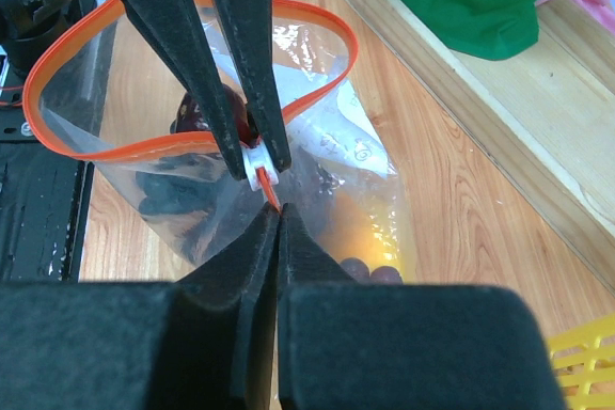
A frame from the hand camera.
> Quick check: fingertips to the bag at pixel 101,108, along the approach axis, how far (cm)?
23.2
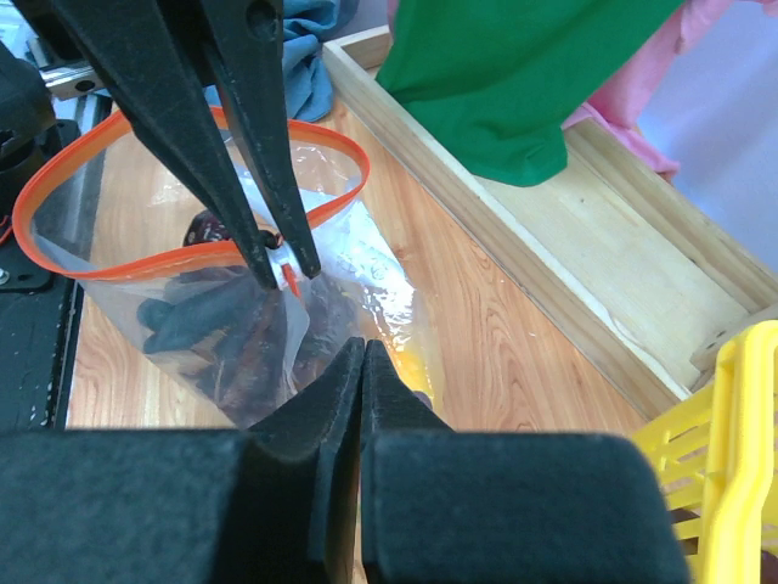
> Quick check: fingertips to the bag at pixel 103,218, along the approach axis, how far (cm)?
25.6
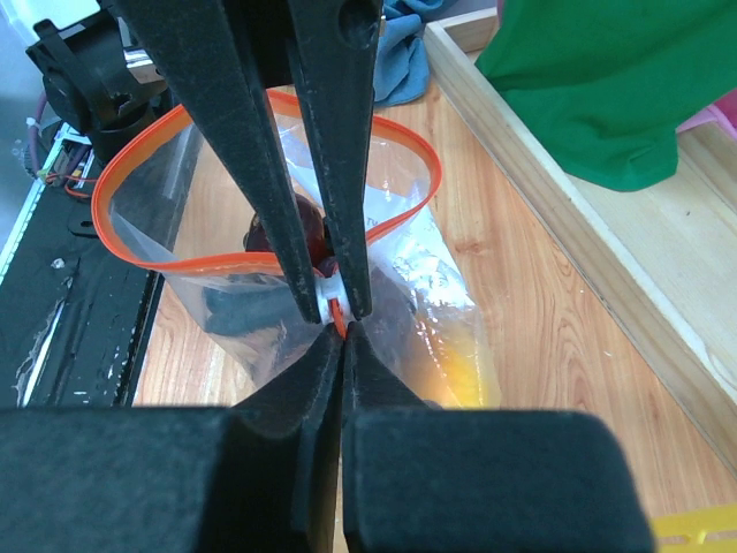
> Quick check: fingertips to the bag at pixel 173,213, along the approach axis, how far (cm)?
23.9
